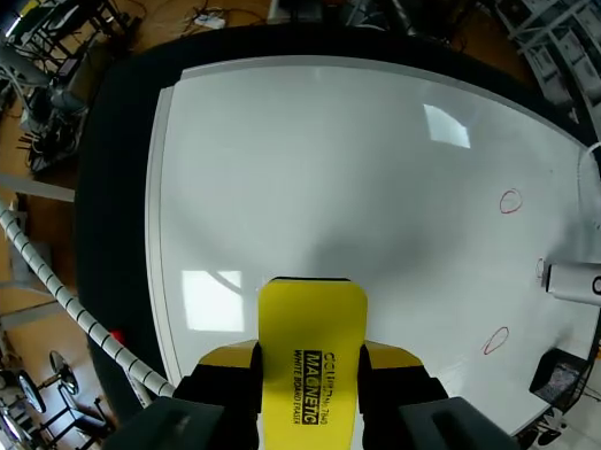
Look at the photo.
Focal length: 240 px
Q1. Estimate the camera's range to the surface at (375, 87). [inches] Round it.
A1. 8 inches

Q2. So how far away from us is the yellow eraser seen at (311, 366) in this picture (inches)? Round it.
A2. 4 inches

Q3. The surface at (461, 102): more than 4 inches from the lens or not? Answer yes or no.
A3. yes

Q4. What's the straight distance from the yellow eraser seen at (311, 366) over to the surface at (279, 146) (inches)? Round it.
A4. 7 inches

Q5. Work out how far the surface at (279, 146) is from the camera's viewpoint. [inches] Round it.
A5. 8 inches

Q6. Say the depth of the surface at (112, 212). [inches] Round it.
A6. 8 inches

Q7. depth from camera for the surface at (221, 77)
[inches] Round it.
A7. 8 inches

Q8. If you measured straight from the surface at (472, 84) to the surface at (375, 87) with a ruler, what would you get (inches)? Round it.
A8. 6 inches

